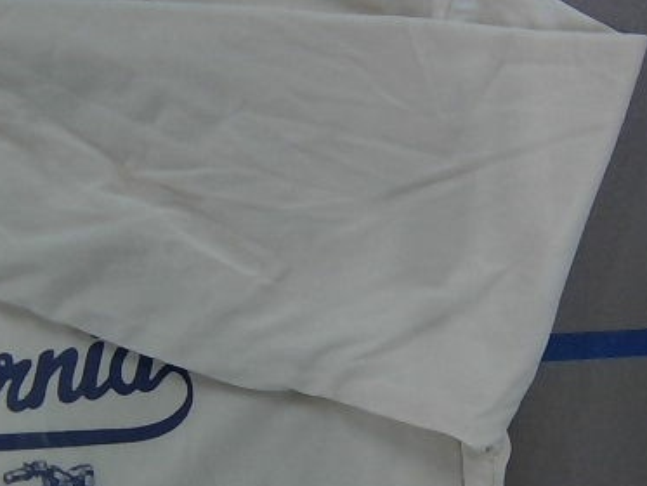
In this image, the depth of pixel (233, 125) is roughly 11.8 in.
From where the picture was taken, pixel (411, 261) is about 11.2 in away.
Pixel (483, 462) is at a depth of 10.7 in.
The segment joining pixel (295, 87) and pixel (411, 261) has a length of 3.0 in.
The Euclidean distance from pixel (196, 297) to pixel (82, 313) measures 1.6 in.
